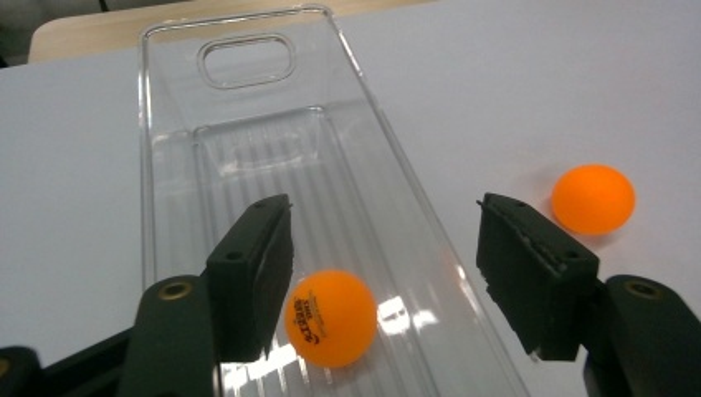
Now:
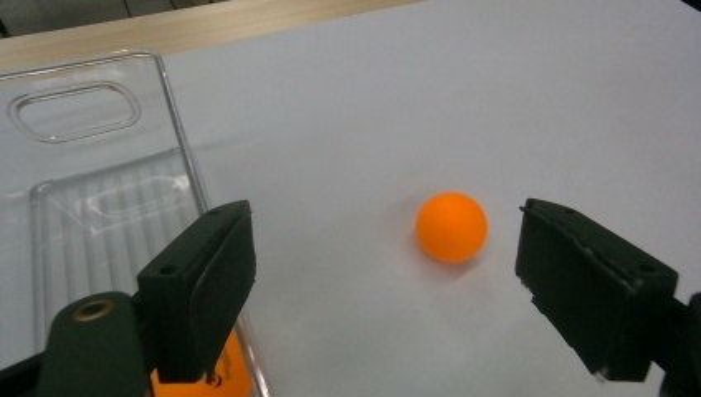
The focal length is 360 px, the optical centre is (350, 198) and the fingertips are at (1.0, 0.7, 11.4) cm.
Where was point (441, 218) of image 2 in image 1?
[582, 190]
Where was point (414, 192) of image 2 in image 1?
[554, 162]
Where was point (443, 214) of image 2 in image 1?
[586, 185]
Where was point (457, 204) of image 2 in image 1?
[602, 176]
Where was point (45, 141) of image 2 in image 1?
[216, 87]
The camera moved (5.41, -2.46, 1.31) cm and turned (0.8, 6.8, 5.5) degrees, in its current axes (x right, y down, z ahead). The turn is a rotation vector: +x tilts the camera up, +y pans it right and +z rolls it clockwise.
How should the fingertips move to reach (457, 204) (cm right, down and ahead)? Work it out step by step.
Match in image 1: (602, 176)
Lens distortion: small
Without the rotation = (602, 176) rotated by (-0.8, -6.8, -5.5) degrees = (540, 162)
Disparity in x = 540 − 457 = 83 px
Pixels from centre = 540 − 350 = 190 px
Depth = (focal length × move right − pixels from centre × move ahead) ÷ disparity = (360 × 5.41 − 190 × 1.31) ÷ 83 = (1947.6 − 248.9) ÷ 83 = 1698.7 ÷ 83 = 20.5 cm
Right of the camera = (x − centre x) × depth ÷ focal length = (457 − 350) × 20.5 ÷ 360 = 6.1 cm
Down from the camera = (y − centre y) × depth ÷ focal length = (204 − 198) × 20.5 ÷ 360 = 0.3 cm
Offset = (right, down, depth) − fingertips = (6.1, 0.3, 20.5) − (1.0, 0.7, 11.4) = (5.1, -0.4, 9.1) cm
Would the fingertips close on that exact spot? no
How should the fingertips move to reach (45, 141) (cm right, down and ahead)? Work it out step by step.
Match in image 1: (216, 87)
Lens distortion: small
Without the rotation = (216, 87) rotated by (-0.8, -6.8, -5.5) degrees = (155, 103)
Disparity in x = 155 − 45 = 110 px
Pixels from centre = 155 − 350 = -195 px
Depth = (focal length × move right − pixels from centre × move ahead) ÷ disparity = (360 × 5.41 − (-195) × 1.31) ÷ 110 = (1947.6 − (-255.45)) ÷ 110 = 2203.05 ÷ 110 = 20.0 cm
Right of the camera ≈ -17.2 cm
Down from the camera ≈ -3.2 cm
Offset = (right, down, depth) − fingertips = (-17.2, -3.2, 20.0) − (1.0, 0.7, 11.4) = (-18.2, -3.9, 8.6) cm
Would the fingertips close on that exact spot? no
